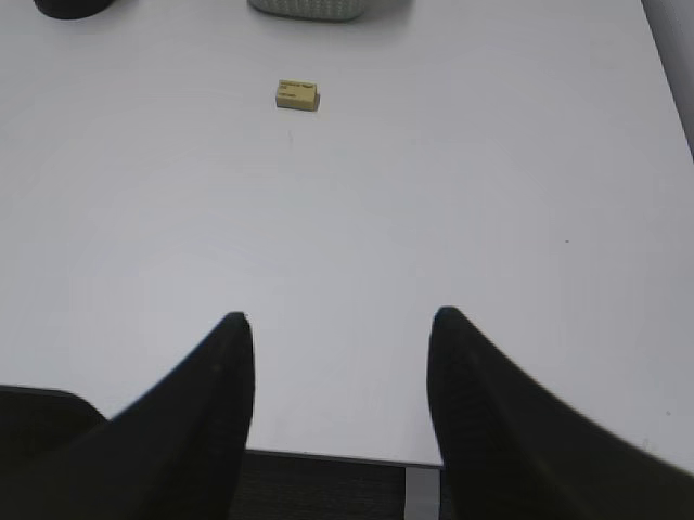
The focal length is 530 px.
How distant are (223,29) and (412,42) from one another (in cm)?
17.1

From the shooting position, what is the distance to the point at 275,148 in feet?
1.368

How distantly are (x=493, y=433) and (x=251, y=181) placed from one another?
0.343 metres

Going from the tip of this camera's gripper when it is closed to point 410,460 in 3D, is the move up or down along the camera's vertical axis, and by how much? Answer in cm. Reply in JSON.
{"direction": "down", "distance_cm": 10.1}

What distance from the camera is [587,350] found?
340 mm

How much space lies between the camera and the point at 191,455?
0.076 meters

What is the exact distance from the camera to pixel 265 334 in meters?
0.340

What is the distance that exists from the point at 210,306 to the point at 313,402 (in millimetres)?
93

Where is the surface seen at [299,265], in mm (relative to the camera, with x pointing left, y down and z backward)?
(34, 18, -365)

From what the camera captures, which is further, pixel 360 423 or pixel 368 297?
pixel 368 297

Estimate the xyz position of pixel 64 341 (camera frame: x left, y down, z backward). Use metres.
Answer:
(0.177, 0.064, -0.334)

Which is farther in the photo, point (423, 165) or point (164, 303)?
point (423, 165)

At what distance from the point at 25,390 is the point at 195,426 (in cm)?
30.2

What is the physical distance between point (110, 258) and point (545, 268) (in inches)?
11.77

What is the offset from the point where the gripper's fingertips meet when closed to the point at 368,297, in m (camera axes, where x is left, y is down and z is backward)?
(-0.014, 0.013, -0.233)

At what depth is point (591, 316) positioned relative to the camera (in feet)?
1.153

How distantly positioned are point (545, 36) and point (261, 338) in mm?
373

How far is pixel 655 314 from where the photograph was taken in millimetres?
354

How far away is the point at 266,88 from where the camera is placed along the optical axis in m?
0.450

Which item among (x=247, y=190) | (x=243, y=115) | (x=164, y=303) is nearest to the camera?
(x=164, y=303)

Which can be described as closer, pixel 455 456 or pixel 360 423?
pixel 455 456

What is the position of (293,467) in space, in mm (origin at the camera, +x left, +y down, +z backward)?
(41, 165, -388)

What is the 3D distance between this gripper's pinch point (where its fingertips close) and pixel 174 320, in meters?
0.250

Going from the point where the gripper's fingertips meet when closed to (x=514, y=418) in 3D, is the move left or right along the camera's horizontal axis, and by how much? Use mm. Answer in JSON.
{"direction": "right", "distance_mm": 25}

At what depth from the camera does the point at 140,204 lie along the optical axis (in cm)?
38.7

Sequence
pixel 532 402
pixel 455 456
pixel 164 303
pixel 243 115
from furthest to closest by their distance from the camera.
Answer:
pixel 243 115, pixel 164 303, pixel 455 456, pixel 532 402

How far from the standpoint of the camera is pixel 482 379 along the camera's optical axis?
88 mm
